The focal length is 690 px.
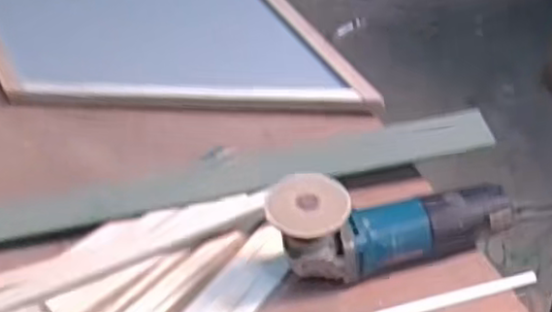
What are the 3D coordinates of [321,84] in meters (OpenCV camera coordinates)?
(0.063, -0.096, 0.942)

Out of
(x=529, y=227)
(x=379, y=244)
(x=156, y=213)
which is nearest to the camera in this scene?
(x=379, y=244)

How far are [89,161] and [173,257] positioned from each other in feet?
0.69

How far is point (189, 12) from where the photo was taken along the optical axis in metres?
1.11

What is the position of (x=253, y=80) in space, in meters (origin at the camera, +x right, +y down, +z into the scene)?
(-0.027, -0.103, 0.983)

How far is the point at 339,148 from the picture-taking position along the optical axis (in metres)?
0.89

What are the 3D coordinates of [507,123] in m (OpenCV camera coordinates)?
(0.801, -0.115, 2.322)

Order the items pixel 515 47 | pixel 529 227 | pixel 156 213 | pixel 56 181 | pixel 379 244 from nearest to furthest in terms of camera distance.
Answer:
pixel 379 244 → pixel 156 213 → pixel 56 181 → pixel 529 227 → pixel 515 47

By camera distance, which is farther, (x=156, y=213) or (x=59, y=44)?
(x=59, y=44)

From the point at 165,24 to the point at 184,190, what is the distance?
0.33 m

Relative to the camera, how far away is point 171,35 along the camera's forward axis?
3.525 ft

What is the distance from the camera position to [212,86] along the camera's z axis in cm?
98.9

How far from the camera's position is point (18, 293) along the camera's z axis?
0.74 meters

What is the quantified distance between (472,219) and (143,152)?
16.66 inches

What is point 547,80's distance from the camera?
2274 millimetres

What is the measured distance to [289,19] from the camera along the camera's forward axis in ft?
3.45

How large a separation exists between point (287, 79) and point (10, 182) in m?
0.37

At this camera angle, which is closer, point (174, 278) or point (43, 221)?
point (174, 278)

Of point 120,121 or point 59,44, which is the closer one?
point 120,121

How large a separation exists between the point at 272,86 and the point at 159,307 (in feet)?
1.22

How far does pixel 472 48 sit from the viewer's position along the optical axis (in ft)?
8.00

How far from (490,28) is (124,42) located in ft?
5.71

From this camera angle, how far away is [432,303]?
2.304 feet
